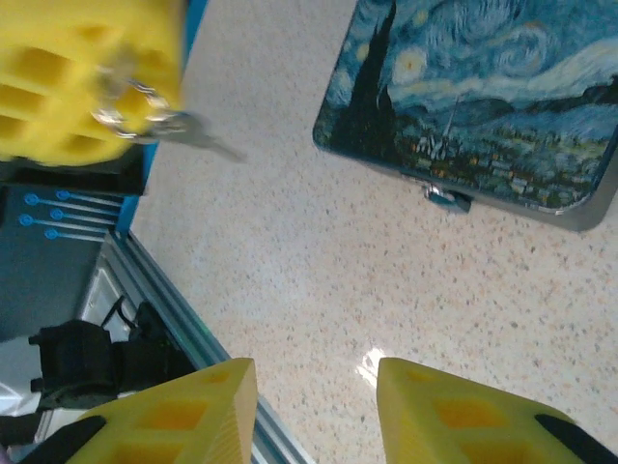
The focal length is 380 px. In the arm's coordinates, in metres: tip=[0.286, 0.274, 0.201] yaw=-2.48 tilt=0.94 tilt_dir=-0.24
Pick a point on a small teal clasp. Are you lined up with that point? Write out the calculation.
Small teal clasp: at (447, 199)
Spot straight below the gripper: (513, 341)
Offset right in the image ≈ -0.021 m
Offset up in the image ≈ 0.090 m
Image right, in the arm's axes = (cos(yaw), sin(yaw)) = (cos(-2.48), sin(-2.48)) = (-0.789, -0.614)
Image up, in the arm's axes = (-sin(yaw), cos(yaw)) = (0.614, -0.789)
Move = offset right × image right + offset up × image up = -0.021 × (-0.789, -0.614) + 0.090 × (0.614, -0.789) = (0.072, -0.058) m
Target = tip + move = (0.286, 0.274) + (0.072, -0.058) = (0.358, 0.216) m
Length of the move = √(0.072² + (-0.058)²) = 0.092 m
Lined up (within 0.02 m)? 0.092 ≥ 0.02, so no
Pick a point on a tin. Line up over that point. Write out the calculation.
Tin: at (483, 97)
Spot straight below the gripper: (513, 341)
Offset right in the image ≈ 0.019 m (measured parallel to the ground, though from here the point appears left of the landing spot)
Offset up in the image ≈ 0.125 m
Image right, in the arm's axes = (cos(yaw), sin(yaw)) = (cos(-2.48), sin(-2.48)) = (-0.789, -0.614)
Image up, in the arm's axes = (-sin(yaw), cos(yaw)) = (0.614, -0.789)
Move = offset right × image right + offset up × image up = 0.019 × (-0.789, -0.614) + 0.125 × (0.614, -0.789) = (0.062, -0.110) m
Target = tip + move = (0.286, 0.274) + (0.062, -0.110) = (0.348, 0.164) m
Length of the move = √(0.062² + (-0.110)²) = 0.126 m
Lined up before the move (within 0.02 m)? 0.126 ≥ 0.02, so no
